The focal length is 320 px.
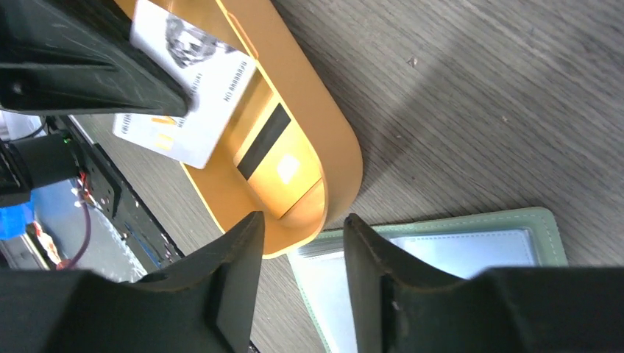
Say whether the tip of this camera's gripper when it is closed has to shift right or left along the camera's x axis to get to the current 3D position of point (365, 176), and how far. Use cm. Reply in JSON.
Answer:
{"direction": "right", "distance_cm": 3.5}

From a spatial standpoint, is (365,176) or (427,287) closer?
(427,287)

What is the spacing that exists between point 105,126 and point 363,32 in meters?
0.335

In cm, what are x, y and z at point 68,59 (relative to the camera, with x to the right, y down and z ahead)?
(-10.5, -5.3, 13.8)

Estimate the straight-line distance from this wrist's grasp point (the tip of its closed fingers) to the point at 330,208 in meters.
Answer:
0.015

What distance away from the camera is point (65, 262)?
68.8cm

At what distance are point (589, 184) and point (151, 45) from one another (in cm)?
19.0

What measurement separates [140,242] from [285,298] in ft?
0.814

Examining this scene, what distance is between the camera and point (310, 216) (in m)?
0.199

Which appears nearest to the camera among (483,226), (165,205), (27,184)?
(483,226)

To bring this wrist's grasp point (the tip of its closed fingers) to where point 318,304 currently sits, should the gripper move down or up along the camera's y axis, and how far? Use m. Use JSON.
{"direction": "down", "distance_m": 0.060}

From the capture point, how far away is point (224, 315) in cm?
8.3

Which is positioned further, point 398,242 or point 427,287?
point 398,242

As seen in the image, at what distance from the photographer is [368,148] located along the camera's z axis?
0.558 ft

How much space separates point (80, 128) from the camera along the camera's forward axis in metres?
0.411

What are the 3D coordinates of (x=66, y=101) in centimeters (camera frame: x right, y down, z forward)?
(-11.5, -3.8, 15.0)

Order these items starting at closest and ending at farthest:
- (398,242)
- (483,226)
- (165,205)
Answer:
(483,226)
(398,242)
(165,205)

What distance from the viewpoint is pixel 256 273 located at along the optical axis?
0.133 metres

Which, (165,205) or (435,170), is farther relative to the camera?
(165,205)

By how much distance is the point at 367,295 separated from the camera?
9.5 centimetres

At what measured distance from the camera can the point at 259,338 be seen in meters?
0.315

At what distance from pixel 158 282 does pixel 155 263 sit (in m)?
0.381

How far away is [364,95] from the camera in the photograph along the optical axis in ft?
0.528

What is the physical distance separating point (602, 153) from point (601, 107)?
0.016 meters

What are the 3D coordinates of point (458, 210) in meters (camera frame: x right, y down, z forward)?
(0.072, 0.015, 0.152)

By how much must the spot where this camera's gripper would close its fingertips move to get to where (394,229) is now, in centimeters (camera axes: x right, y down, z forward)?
(5.0, 0.9, 2.4)

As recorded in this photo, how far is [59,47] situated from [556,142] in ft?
0.681
